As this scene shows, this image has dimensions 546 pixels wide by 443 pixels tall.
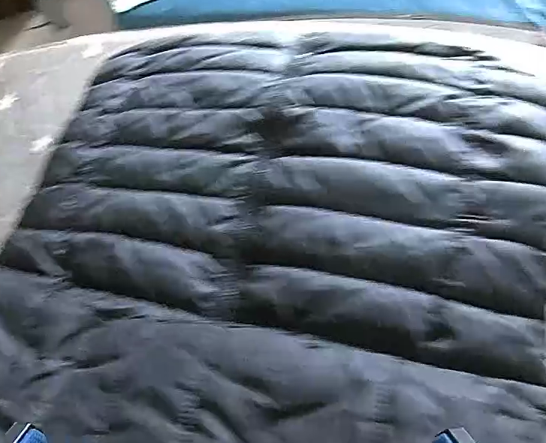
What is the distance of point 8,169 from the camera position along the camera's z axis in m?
0.430

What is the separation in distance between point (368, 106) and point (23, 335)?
0.899 feet

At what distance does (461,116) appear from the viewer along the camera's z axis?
11.88 inches

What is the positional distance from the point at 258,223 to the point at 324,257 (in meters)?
0.048

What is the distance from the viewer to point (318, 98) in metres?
0.331

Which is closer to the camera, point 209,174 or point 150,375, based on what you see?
point 150,375

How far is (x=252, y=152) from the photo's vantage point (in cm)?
31.5

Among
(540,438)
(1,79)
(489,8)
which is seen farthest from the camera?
(489,8)

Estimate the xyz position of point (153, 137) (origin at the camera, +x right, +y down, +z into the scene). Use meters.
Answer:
(-0.088, -0.065, 0.334)

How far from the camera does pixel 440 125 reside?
30.2 centimetres

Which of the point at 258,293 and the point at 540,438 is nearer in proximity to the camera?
the point at 540,438

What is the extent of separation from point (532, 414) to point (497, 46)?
31.5cm

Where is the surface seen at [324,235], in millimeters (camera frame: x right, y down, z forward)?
(31, 8, 274)

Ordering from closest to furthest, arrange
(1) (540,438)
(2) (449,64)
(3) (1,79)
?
(1) (540,438) < (2) (449,64) < (3) (1,79)

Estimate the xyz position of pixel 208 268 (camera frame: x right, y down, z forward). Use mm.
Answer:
(-39, 28, 278)

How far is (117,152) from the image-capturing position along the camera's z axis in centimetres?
33.4

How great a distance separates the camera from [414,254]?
25.6 cm

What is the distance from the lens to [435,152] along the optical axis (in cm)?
29.0

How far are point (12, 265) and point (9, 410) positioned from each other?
129 mm

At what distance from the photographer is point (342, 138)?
0.307 m

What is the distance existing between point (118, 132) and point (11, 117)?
0.240 meters

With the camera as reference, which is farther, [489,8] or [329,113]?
[489,8]

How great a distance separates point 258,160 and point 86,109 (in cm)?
17.6
